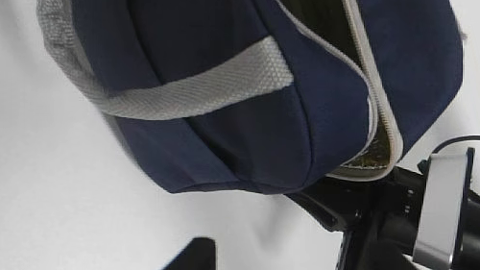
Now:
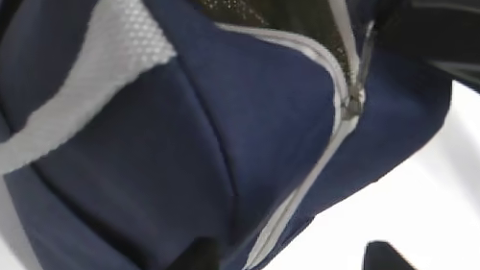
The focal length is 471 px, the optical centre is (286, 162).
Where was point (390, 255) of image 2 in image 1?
on the gripper
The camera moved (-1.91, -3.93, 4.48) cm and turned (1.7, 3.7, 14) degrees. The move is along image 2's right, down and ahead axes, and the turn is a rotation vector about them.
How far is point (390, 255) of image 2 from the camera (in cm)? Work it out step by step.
Match in image 1: it moves with the camera, so can't triangulate
Estimated depth ≈ 10.7 cm
